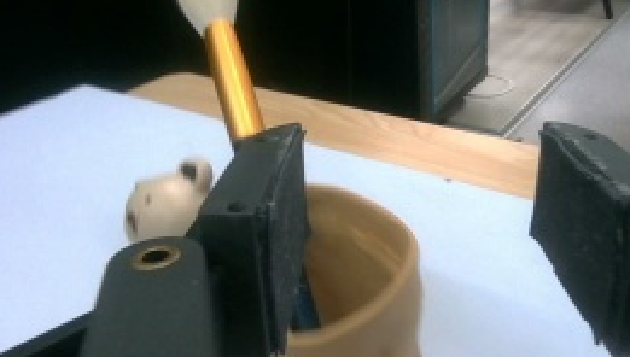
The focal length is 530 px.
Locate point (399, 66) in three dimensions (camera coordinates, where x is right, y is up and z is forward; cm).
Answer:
(23.8, 31.3, 144.7)

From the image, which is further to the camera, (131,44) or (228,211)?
(131,44)

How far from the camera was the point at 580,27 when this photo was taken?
266.3cm

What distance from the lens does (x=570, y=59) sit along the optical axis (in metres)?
2.306

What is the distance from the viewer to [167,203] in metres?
0.150

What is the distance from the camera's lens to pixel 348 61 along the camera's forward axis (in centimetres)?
141.1

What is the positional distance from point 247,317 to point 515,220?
229mm

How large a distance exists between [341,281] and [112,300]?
132 millimetres

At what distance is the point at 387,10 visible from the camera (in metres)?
1.370

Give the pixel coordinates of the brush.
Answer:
[218, 42]

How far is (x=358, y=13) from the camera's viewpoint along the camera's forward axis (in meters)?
1.356

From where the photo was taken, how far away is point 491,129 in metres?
1.828

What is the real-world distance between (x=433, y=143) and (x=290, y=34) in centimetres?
97.8

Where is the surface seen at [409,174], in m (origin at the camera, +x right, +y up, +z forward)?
(0.061, 0.002, 0.330)

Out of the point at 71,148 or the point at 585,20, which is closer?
the point at 71,148

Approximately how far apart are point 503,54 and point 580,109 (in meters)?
0.684

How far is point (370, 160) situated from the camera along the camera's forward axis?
0.351 meters

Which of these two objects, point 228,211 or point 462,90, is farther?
point 462,90
